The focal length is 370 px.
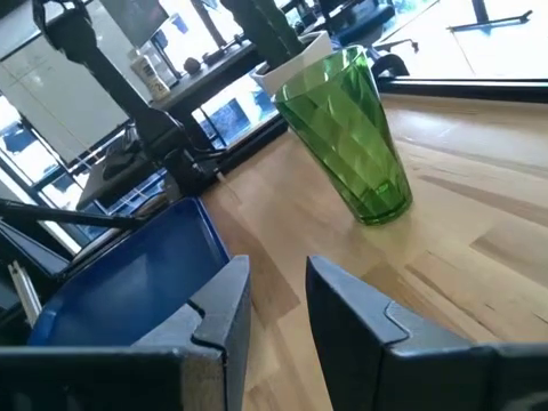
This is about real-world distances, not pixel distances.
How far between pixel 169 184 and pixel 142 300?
36.2cm

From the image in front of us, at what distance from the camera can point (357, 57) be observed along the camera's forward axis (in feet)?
1.030

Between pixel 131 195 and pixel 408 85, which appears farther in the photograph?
pixel 131 195

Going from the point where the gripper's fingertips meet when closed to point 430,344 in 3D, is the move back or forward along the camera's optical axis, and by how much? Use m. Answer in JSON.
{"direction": "back", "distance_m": 0.048}

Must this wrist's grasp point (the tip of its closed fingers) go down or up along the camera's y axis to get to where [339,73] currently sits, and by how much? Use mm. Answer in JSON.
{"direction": "up", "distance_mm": 126}

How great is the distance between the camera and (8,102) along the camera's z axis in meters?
2.974

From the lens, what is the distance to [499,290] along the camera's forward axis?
26.5 cm

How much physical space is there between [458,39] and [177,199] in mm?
2853

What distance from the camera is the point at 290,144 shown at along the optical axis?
70.2 cm

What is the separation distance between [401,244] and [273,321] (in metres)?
0.139

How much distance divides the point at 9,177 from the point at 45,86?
894mm

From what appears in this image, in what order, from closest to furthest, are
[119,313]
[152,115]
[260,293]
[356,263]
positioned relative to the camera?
[356,263]
[260,293]
[119,313]
[152,115]

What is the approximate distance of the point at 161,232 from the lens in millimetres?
677

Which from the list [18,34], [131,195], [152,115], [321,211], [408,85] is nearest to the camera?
[321,211]

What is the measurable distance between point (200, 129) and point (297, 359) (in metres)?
0.879

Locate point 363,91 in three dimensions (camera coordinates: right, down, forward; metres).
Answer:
(0.075, -0.096, 0.321)

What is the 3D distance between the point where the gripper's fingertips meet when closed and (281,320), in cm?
25.6

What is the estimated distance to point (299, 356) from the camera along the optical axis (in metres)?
0.306

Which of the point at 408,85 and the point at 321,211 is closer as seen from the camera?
the point at 321,211

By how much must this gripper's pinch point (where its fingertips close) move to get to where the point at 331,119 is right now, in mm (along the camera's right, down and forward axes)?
(47, -94, 216)

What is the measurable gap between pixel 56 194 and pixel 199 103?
2852mm

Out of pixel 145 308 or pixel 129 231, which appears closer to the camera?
pixel 145 308

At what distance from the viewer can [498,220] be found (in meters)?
0.313

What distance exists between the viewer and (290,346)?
319mm

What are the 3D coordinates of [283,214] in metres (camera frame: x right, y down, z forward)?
(0.012, 0.012, 0.506)

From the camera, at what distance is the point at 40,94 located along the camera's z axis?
116.52 inches

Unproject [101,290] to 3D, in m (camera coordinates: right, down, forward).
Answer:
(-0.306, 0.150, 0.630)
